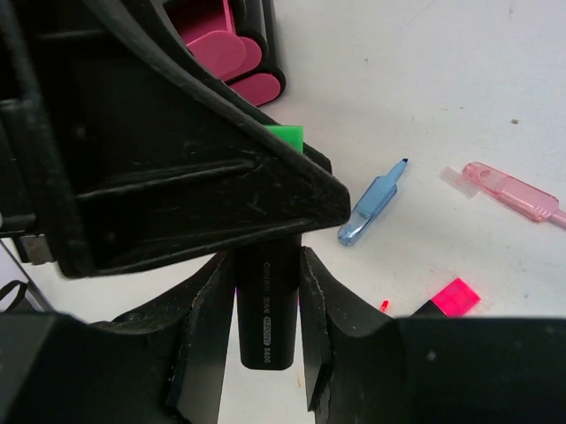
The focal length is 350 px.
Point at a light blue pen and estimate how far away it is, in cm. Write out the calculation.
Pixel: (382, 190)
Opposite edges: (340, 241), (407, 159)
Span in the image = sqrt((407 - 340)^2 + (241 - 159)^2) = 106 px
Actual span ≈ 11.8 cm
Distance from the camera = focal length * actual span / span in the image = 350 * 11.8 / 106 = 39.0 cm
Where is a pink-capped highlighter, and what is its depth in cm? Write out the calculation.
Pixel: (525, 199)
Opposite edges: (510, 207), (522, 182)
Span in the image = sqrt((522 - 510)^2 + (207 - 182)^2) = 28 px
Actual span ≈ 2.6 cm
Distance from the camera = focal length * actual span / span in the image = 350 * 2.6 / 28 = 32.5 cm
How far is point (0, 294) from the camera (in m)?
0.550
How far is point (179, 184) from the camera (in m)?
0.100
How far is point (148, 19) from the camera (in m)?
0.090
